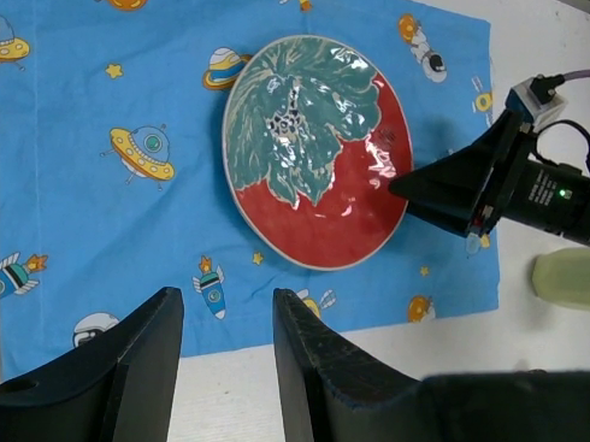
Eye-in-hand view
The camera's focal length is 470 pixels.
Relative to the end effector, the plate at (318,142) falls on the right.
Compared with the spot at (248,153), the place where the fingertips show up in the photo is lower.
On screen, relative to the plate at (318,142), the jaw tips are lower.
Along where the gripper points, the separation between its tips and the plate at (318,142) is 27.6 cm.
